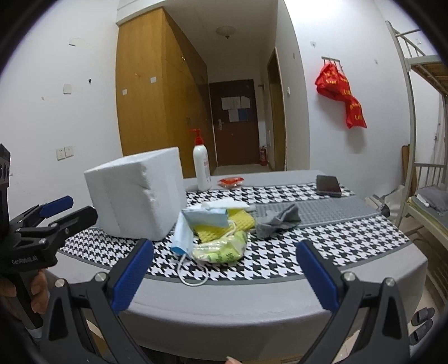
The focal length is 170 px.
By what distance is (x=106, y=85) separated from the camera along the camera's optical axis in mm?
1175

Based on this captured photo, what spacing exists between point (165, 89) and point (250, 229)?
5.319 feet

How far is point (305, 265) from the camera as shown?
0.090 metres

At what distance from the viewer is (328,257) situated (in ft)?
0.722

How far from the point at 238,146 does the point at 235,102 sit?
1.071 meters

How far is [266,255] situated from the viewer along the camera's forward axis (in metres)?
0.254

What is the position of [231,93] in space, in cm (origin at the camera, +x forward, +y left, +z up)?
(352.0, -16.0, 222.5)

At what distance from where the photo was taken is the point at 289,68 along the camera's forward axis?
138.8cm

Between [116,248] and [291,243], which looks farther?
[116,248]

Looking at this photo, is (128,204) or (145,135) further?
(145,135)

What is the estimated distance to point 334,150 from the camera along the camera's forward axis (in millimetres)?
1274

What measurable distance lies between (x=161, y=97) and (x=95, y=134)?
0.707 metres

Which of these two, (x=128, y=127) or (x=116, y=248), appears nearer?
(x=116, y=248)

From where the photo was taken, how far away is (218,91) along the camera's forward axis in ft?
11.555

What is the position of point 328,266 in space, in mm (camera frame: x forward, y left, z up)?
(72, -55, -40)

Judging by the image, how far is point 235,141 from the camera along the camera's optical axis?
3.917 meters

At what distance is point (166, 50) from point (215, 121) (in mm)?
2541
